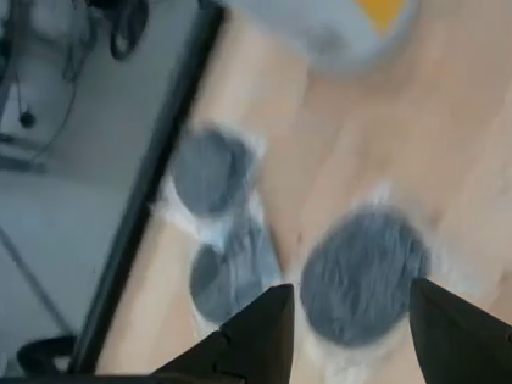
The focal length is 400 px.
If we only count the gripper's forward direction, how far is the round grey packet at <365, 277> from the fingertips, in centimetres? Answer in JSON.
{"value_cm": 13.3}
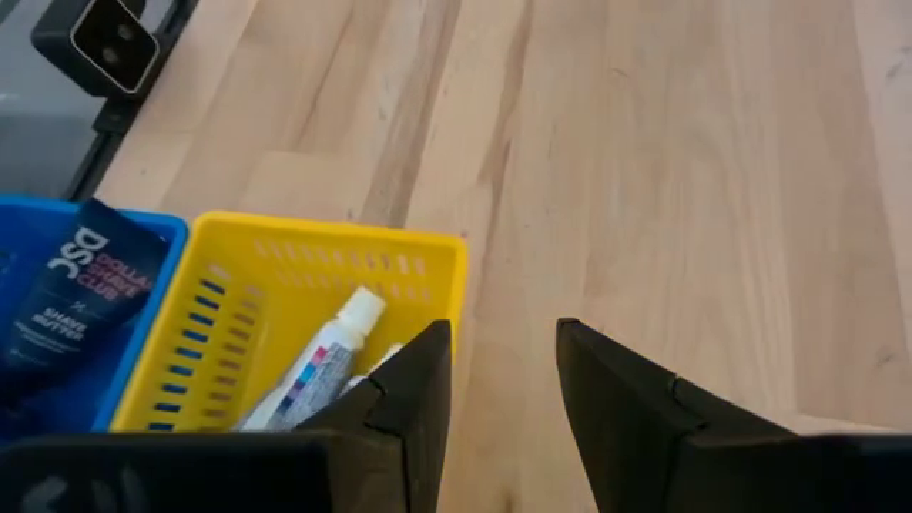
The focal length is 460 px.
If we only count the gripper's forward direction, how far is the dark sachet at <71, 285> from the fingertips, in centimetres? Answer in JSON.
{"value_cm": 7.6}
